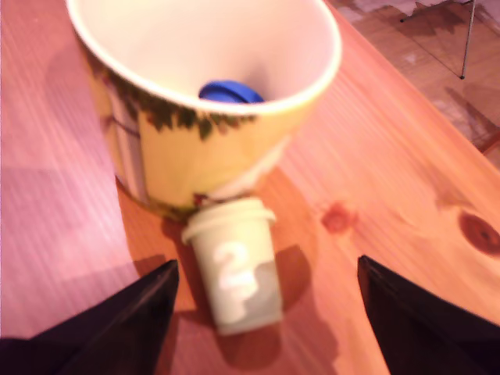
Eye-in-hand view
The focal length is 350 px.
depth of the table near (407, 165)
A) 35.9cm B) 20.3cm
B
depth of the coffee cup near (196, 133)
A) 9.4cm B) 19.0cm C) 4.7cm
A
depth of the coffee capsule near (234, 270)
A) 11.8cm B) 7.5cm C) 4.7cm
A
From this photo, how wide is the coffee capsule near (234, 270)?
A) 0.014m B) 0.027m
B
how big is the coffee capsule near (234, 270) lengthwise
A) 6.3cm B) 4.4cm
B
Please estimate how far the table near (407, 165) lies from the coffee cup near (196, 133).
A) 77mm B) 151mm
B
